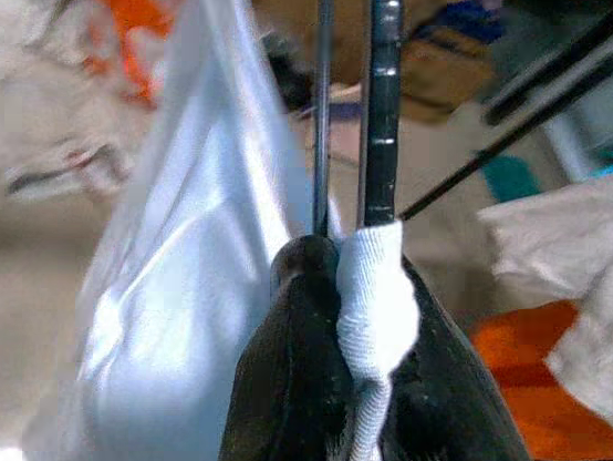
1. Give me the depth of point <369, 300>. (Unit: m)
0.063 m
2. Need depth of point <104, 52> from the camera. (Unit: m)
0.978 m
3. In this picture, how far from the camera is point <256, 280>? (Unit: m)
0.111 m
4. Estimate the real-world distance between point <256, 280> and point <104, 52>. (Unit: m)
1.055 m
